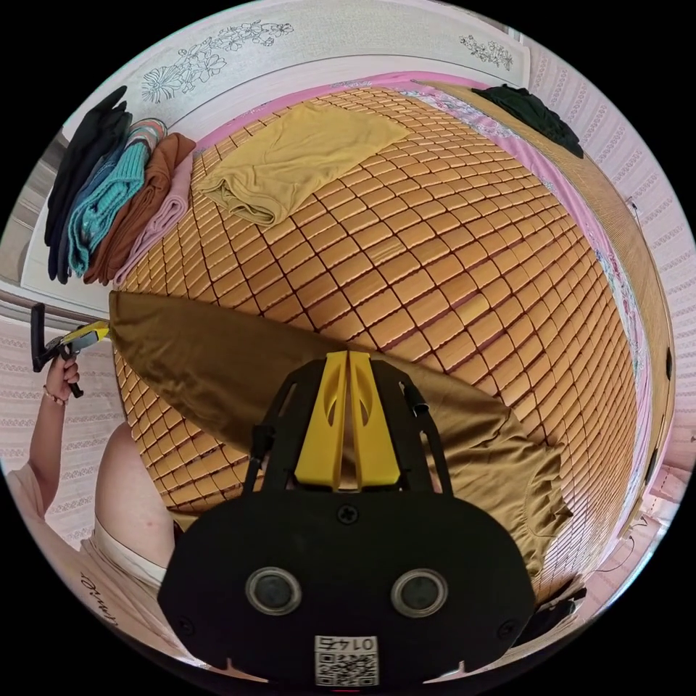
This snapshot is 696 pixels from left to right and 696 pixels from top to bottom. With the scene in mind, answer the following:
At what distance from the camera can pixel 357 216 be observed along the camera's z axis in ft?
0.622

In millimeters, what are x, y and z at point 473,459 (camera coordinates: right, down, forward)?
(116, 96, 154)

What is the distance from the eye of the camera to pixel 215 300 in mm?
195

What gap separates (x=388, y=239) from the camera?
18.4 cm

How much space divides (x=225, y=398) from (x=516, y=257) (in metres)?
0.356

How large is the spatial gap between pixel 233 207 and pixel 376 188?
0.176 meters

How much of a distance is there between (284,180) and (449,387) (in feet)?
0.985

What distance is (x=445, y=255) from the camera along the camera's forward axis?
6.96 inches

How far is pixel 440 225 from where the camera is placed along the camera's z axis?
0.590 feet

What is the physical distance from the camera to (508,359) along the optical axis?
6.44 inches

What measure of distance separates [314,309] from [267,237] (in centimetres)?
11.1

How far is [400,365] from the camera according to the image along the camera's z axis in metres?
0.172

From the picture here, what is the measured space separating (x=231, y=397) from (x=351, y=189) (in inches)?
10.59

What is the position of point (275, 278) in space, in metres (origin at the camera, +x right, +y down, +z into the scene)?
(-0.075, -0.080, 0.191)

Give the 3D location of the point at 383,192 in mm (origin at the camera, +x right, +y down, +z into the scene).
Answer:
(39, -190, 190)

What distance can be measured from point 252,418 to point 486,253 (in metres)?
0.296

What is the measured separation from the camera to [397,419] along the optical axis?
0.076 meters

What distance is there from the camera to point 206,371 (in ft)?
0.611
